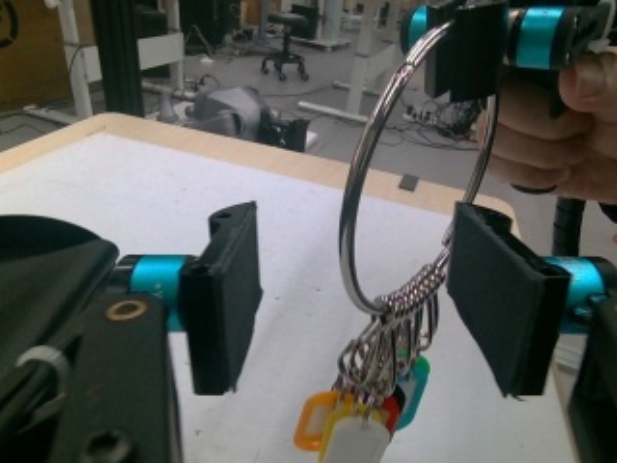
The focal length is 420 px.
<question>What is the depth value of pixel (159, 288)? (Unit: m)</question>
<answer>Somewhere near 0.08 metres.</answer>
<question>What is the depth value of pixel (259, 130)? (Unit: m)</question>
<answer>Somewhere near 1.89 metres.</answer>
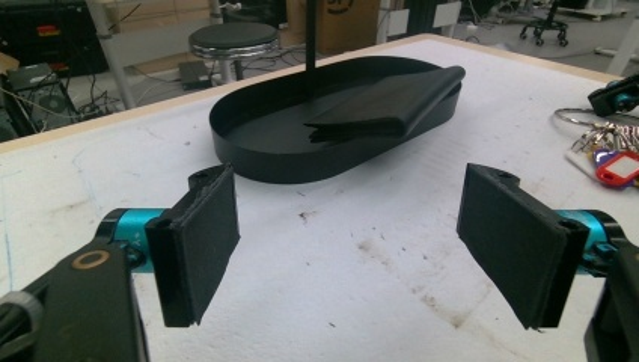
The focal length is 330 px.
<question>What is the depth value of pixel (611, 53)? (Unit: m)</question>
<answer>Somewhere near 2.56 metres.</answer>
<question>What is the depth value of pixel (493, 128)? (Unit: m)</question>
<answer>Somewhere near 0.35 metres.</answer>
